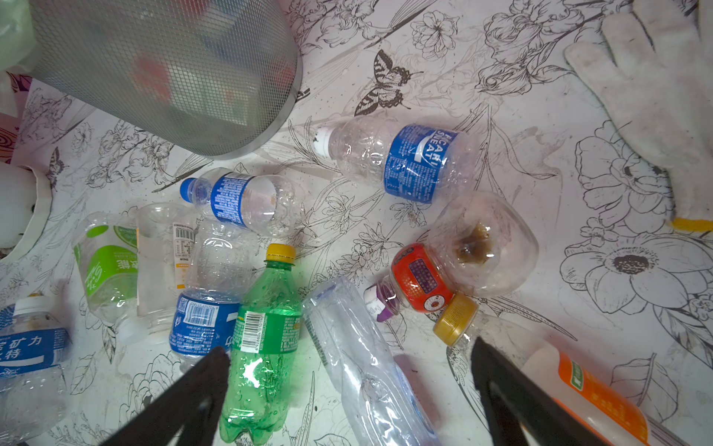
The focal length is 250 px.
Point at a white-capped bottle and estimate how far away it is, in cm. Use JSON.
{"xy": [419, 161], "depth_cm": 21.3}
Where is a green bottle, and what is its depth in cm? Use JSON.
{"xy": [266, 336], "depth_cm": 22.2}
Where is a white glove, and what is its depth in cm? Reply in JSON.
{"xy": [635, 84], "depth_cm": 23.1}
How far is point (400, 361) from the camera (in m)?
0.242
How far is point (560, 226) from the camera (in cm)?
22.7
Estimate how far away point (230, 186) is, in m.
0.266
